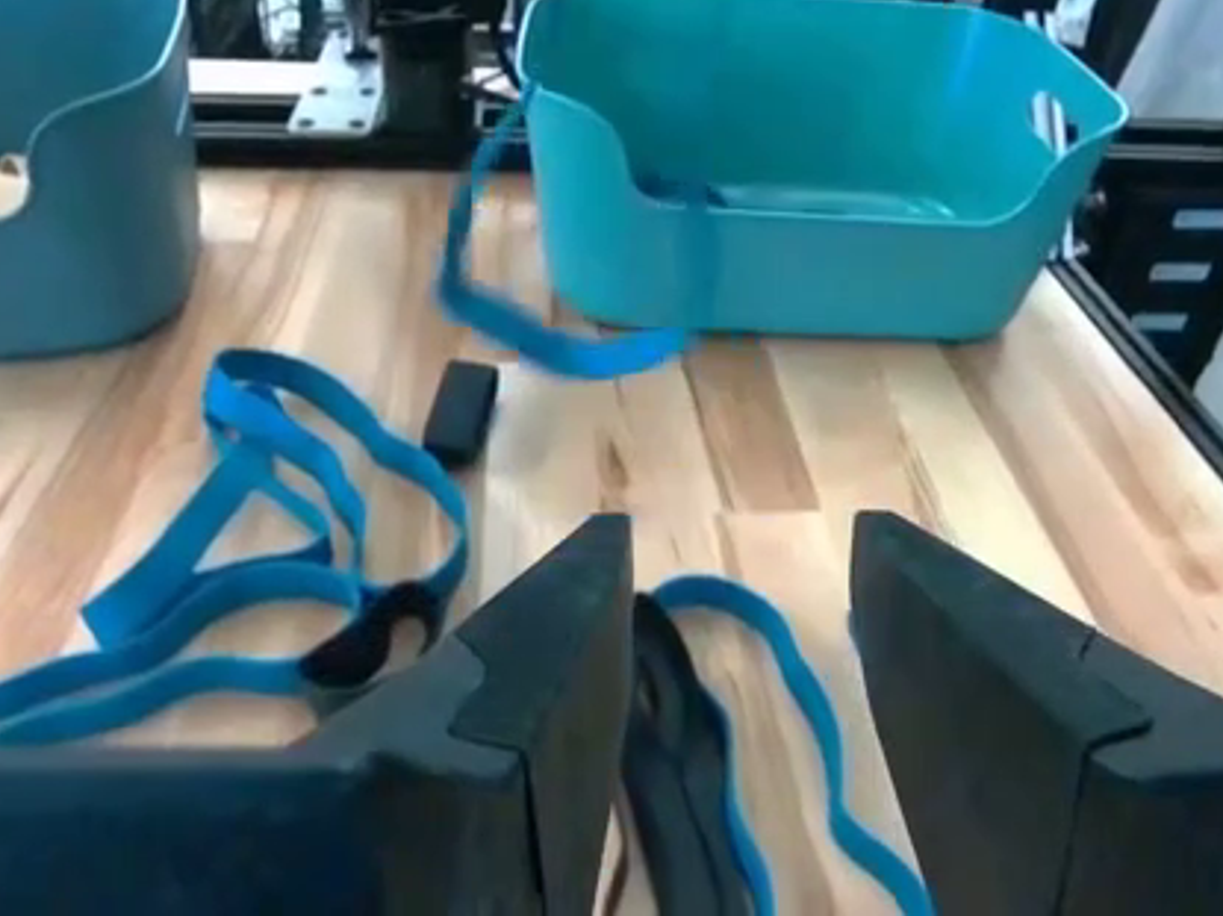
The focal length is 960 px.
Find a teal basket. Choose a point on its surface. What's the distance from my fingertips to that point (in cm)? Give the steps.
Where the fingertips would meet: pixel (755, 561), depth ≈ 11.0 cm
Teal basket: pixel (841, 107), depth ≈ 57.3 cm
Ahead = object depth − fingertip depth = 57.3 − 11.0 = 46.3 cm
Right of the fingertips ≈ 9.5 cm
Down from the fingertips ≈ -19.2 cm
Straight-line distance = √(ahead² + right² + down²) = √(46.3² + 9.5² + (-19.2)²) = 51.0 cm
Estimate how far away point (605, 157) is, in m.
0.403
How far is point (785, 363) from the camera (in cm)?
45.8
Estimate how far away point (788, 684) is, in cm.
31.2
